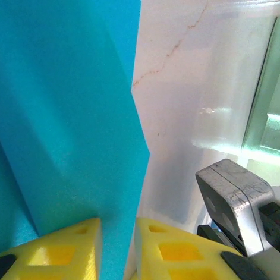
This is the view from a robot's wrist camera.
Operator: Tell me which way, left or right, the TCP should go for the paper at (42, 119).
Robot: Left for the paper at (42, 119).
